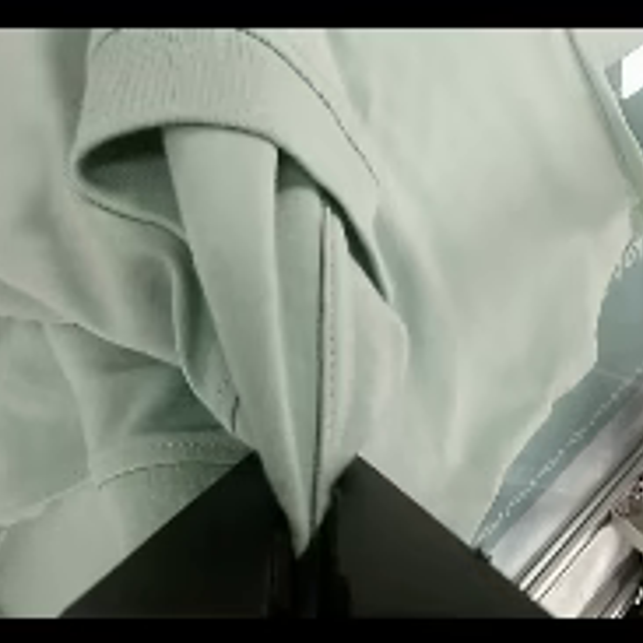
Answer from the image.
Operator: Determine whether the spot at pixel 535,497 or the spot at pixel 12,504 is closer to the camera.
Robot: the spot at pixel 12,504
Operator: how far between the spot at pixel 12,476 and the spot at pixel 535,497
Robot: 388 millimetres
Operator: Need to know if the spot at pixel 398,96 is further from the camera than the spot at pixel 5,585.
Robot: yes
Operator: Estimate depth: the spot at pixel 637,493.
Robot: 650 millimetres
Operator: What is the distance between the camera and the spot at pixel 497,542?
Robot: 553 millimetres
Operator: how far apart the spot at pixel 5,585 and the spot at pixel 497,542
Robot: 345 millimetres
